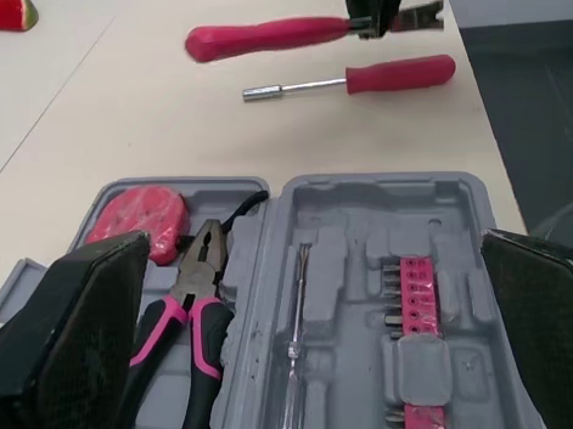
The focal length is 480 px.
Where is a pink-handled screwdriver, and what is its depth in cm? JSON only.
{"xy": [395, 73], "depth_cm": 38.0}
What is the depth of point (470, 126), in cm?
34.4
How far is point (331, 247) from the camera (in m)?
0.26
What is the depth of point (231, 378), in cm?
21.6
